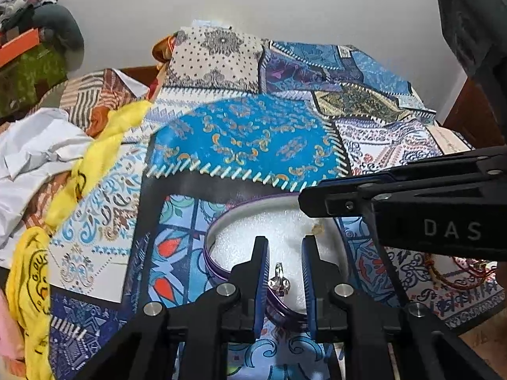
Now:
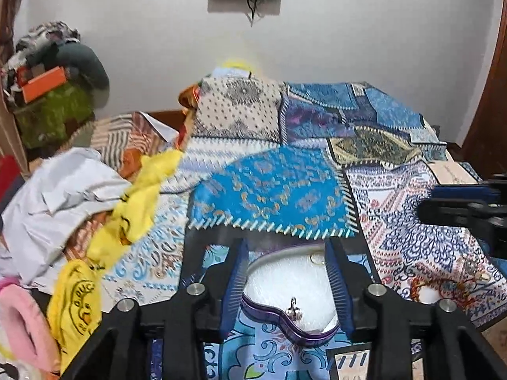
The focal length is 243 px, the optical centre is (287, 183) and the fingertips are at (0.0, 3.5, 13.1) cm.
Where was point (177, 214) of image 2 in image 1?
[134, 160]
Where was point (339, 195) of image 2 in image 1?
[328, 144]
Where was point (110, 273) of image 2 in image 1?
[56, 236]
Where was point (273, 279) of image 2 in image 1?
[249, 237]
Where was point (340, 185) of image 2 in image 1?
[328, 134]
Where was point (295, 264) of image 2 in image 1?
[279, 219]
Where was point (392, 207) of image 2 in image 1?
[389, 162]
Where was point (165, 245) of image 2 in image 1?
[117, 198]
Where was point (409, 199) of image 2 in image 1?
[407, 155]
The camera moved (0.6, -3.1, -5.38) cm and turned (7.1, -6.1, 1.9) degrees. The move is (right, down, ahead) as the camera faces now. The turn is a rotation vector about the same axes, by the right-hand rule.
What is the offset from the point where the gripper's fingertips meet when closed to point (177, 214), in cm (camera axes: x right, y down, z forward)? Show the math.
Match in image 1: (134, 160)
Lens distortion: too large to triangulate
Depth by eye ≈ 27.6 cm
Right of the camera ≈ -13.6 cm
Down from the camera ≈ 3.9 cm
Offset = (right, down, depth) - fingertips = (-13.6, 3.9, 27.6) - (0.0, 3.5, 13.1) = (-13.6, 0.4, 14.5) cm
Between the fingers? no
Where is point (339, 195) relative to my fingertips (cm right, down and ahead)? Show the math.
Match in image 1: (328, 144)
Lens distortion: small
Without the rotation = (328, 144) rotated by (-7.1, 6.1, -1.9) degrees = (354, 172)
Shift in y = 172 - 195 = -23 px
Pixels from centre = 172 - 183 = -11 px
Depth = (focal length × move down - pixels from centre × move ahead) / shift = (243 × (-3.1) - (-11) × (-5.38)) / (-23) = (-753.3 - 59.18) / (-23) = -812.48 / (-23) = 35.3 cm
Right of the camera ≈ 7.7 cm
Down from the camera ≈ 1.8 cm
Offset = (right, down, depth) - fingertips = (7.7, 1.8, 35.3) - (0.0, 3.5, 13.1) = (7.7, -1.7, 22.2) cm
Between the fingers? no
